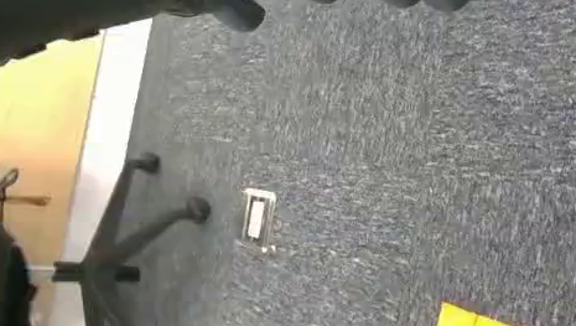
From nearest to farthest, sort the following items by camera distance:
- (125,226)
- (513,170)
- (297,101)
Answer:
1. (513,170)
2. (297,101)
3. (125,226)

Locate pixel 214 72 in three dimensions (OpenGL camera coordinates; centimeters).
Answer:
(-15.7, 19.8, -121.2)

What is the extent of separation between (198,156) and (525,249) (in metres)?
0.784

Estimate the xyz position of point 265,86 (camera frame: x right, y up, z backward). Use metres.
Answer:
(-0.040, 0.149, -1.064)

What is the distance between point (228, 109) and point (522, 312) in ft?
2.434

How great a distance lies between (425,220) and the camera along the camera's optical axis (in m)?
0.728

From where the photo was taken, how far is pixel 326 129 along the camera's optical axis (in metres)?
0.916

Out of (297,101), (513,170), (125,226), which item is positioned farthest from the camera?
(125,226)

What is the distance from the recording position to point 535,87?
626mm

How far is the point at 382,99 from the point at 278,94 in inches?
10.39

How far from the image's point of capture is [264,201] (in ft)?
3.344

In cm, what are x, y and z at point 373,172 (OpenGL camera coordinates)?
(13.3, -1.6, -81.7)

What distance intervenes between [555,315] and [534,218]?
113 mm

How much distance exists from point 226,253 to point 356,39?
499mm

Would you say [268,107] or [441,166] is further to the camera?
[268,107]

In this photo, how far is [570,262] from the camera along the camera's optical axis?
56.0 cm

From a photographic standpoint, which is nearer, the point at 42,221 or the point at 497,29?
the point at 497,29

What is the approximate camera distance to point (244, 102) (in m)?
1.112

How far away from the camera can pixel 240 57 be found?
1144mm

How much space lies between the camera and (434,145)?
0.732 meters

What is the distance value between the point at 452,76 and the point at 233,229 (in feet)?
1.817

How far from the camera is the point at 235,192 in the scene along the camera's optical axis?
1094mm

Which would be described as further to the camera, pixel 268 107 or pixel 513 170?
pixel 268 107
